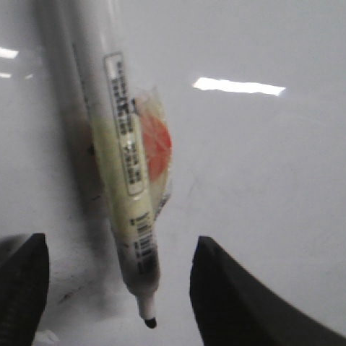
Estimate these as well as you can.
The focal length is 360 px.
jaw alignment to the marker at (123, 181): Right by 0.0 cm / up by 2.8 cm
